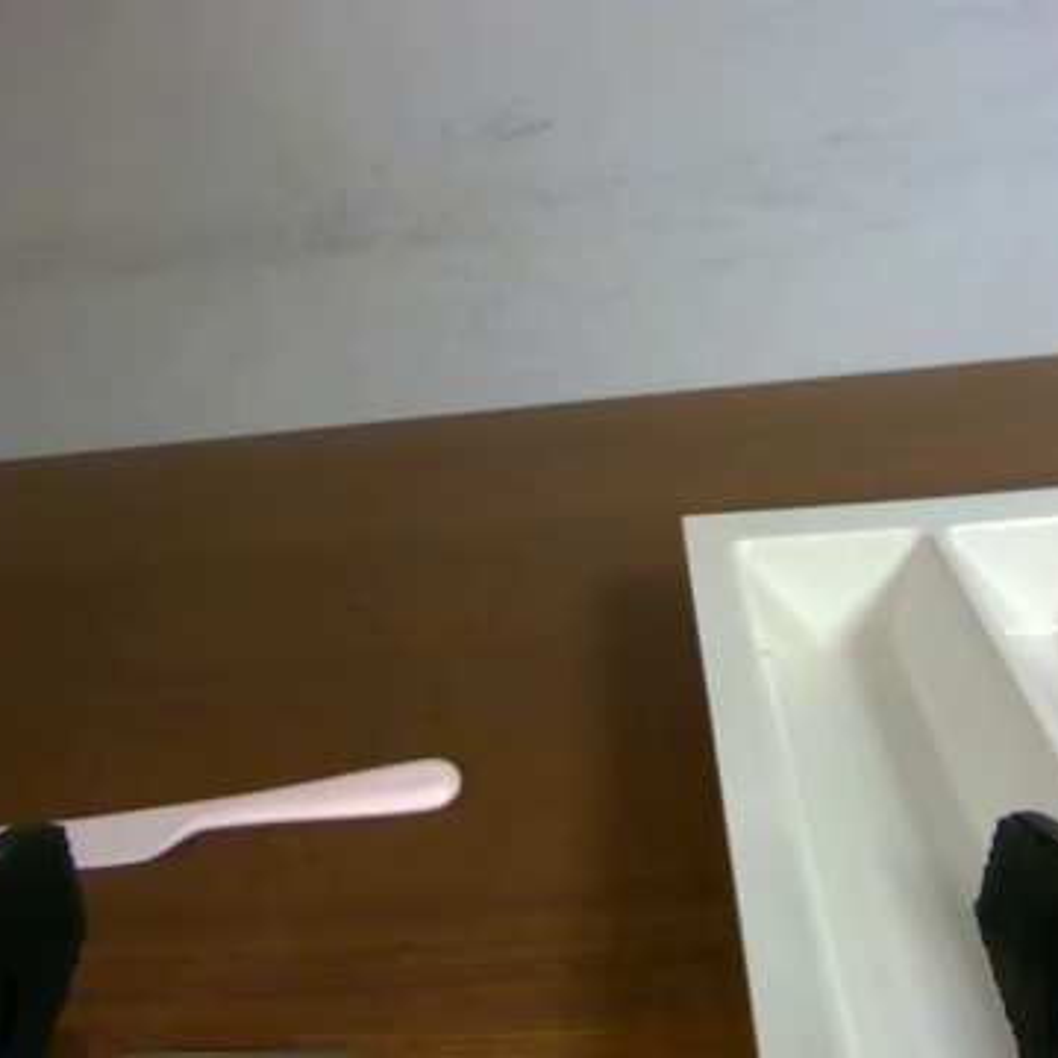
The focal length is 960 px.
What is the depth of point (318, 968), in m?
0.28
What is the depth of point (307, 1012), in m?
0.26
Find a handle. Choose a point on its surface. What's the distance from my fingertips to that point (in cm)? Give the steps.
Where the fingertips would meet: at (529, 869), depth ≈ 9.5 cm
Handle: at (401, 789), depth ≈ 33.2 cm
Forward = object depth - fingertip depth = 33.2 - 9.5 = 23.7 cm
Right of the fingertips ≈ -4.7 cm
Down from the fingertips ≈ 5.6 cm
Distance = sqrt(forward^2 + right^2 + down^2) = sqrt(23.7^2 + (-4.7)^2 + 5.6^2) = 24.8 cm
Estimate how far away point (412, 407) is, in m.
0.61
